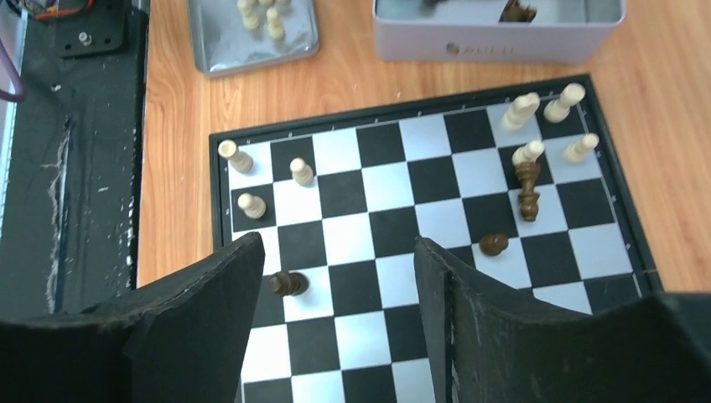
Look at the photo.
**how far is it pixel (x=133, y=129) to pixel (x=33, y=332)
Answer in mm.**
342

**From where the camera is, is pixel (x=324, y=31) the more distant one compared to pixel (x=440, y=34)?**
Yes

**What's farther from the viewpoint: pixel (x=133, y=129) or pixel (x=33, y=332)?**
pixel (x=133, y=129)

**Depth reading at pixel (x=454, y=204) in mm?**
271

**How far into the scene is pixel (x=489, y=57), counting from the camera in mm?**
310

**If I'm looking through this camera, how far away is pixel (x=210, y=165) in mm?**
293

